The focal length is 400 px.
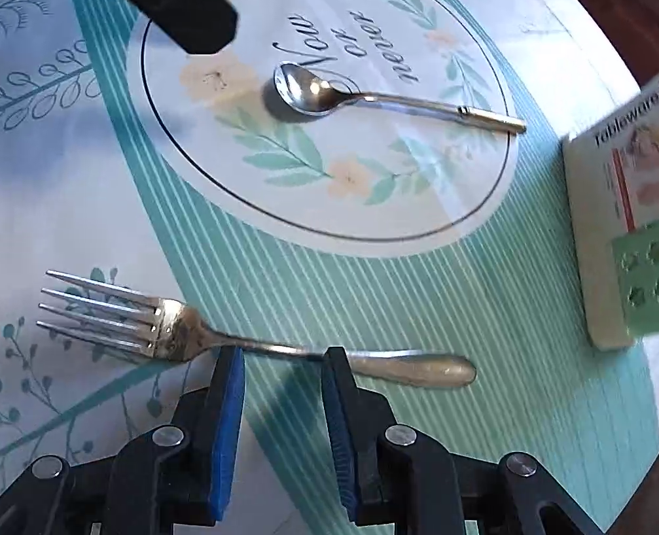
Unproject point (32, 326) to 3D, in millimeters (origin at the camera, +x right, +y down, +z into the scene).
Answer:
(-95, 19, 106)

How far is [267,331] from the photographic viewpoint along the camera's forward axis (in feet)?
0.421

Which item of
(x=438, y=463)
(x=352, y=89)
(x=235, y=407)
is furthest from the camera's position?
(x=352, y=89)

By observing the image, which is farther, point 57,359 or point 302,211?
point 302,211

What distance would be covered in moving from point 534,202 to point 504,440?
10.6 centimetres

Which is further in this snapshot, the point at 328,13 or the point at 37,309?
the point at 328,13

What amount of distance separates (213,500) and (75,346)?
0.075 metres

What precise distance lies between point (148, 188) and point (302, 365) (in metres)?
0.079

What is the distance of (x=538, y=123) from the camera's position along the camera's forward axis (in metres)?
0.190

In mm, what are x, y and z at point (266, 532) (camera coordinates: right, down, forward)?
(-18, 87, 113)

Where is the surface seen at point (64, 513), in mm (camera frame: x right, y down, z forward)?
(-48, 47, 55)

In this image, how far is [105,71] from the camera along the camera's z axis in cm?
13.2

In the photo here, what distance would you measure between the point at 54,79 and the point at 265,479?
0.561 ft

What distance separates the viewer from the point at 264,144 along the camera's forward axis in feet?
0.471

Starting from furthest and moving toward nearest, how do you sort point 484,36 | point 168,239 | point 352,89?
point 484,36, point 352,89, point 168,239

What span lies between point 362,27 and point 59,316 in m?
0.179

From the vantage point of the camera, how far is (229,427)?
0.088 meters

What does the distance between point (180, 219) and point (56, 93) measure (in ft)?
0.257

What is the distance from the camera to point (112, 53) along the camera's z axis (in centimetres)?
13.5

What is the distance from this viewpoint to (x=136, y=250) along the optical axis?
0.399 feet

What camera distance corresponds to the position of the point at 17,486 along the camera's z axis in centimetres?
5.4

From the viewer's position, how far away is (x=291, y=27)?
6.37 inches

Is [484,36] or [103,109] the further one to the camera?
[484,36]
